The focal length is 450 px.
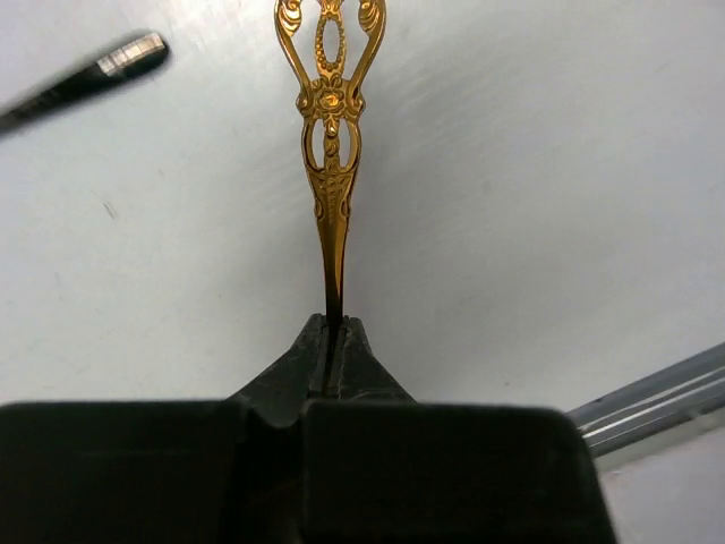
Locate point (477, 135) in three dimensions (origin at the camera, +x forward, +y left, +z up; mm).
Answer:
(147, -41, 47)

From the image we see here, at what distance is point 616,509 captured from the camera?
0.818 feet

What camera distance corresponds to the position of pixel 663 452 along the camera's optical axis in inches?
9.10

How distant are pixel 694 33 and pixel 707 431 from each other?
0.634ft

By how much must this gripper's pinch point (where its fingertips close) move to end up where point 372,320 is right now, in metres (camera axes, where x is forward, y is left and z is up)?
(0.037, -0.013, -0.002)

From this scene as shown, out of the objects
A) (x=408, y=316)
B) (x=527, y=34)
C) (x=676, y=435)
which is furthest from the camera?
(x=676, y=435)

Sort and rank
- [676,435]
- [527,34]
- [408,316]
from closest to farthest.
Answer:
1. [527,34]
2. [408,316]
3. [676,435]

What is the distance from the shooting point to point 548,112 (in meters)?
0.144

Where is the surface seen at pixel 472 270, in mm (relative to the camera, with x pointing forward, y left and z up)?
(172, -46, 2)

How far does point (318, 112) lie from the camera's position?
0.376 ft

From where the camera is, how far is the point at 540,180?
15.5 cm

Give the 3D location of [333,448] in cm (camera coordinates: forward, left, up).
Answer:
(3.3, 0.1, -1.3)

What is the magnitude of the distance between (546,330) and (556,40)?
0.363 feet

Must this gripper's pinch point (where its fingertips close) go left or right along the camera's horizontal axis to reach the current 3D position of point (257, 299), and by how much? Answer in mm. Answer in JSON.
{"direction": "left", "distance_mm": 32}

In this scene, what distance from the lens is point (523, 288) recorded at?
0.580ft

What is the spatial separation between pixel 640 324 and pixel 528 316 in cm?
5.1

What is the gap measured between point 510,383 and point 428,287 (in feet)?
0.219

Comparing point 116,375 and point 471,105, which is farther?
point 116,375

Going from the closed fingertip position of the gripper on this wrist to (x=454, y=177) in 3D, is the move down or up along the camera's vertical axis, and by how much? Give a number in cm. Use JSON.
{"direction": "up", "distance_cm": 5.1}

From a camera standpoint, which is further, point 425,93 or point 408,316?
point 408,316

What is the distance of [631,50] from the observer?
5.34 inches

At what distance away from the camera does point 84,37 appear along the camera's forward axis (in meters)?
0.128

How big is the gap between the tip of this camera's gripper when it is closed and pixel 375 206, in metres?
0.044

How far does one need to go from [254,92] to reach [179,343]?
10.5 centimetres

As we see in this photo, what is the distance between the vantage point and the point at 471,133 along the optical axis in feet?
0.479

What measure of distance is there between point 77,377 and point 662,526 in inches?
12.69

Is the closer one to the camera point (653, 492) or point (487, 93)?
point (487, 93)
